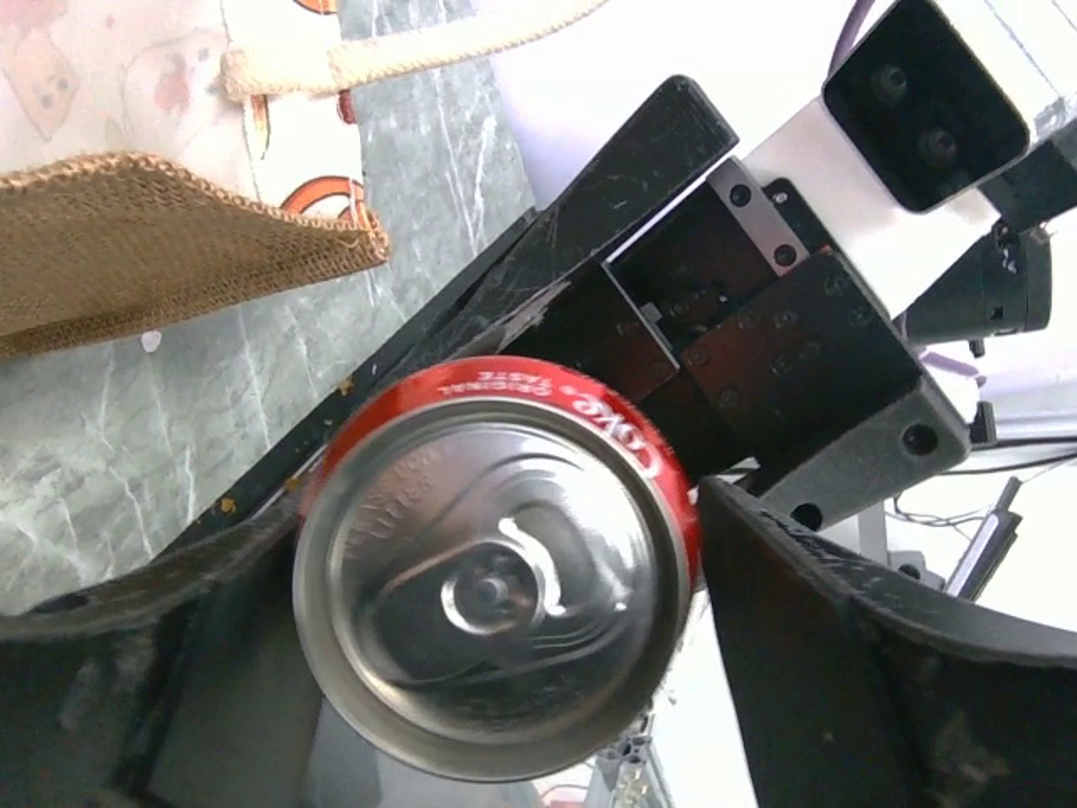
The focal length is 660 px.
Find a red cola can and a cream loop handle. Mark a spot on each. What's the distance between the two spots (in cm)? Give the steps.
Red cola can: at (498, 554), depth ≈ 10.0 cm
Cream loop handle: at (290, 68), depth ≈ 15.7 cm
Offset across the image ≈ 11.7 cm
Depth offset = 15.7 - 10.0 = 5.7 cm
Distance = √(offset across the image² + depth offset²) = √(11.7² + 5.7²) = 13.0 cm
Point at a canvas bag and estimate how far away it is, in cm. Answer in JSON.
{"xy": [110, 219], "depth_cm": 12.0}
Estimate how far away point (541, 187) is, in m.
0.67
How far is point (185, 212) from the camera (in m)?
0.12
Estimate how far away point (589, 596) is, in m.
0.10
